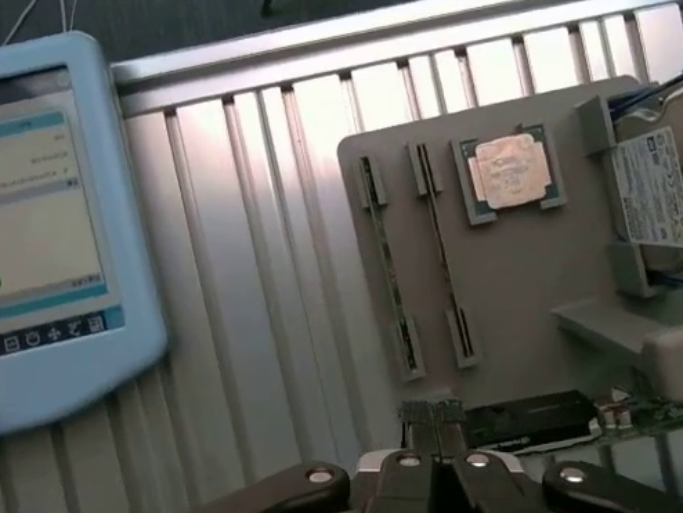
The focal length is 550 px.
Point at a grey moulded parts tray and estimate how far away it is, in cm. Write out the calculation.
Pixel: (468, 275)
Opposite edges: (370, 290), (613, 233)
Size in pixels = √((613 - 370)² + (290 - 233)²) = 250 px
Physical size ≈ 16.6 cm
Depth = focal length × physical size / size in pixels = 550 × 16.6 / 250 = 36.5 cm
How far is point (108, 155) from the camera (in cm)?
32.7
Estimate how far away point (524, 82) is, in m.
0.370
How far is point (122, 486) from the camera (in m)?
0.359
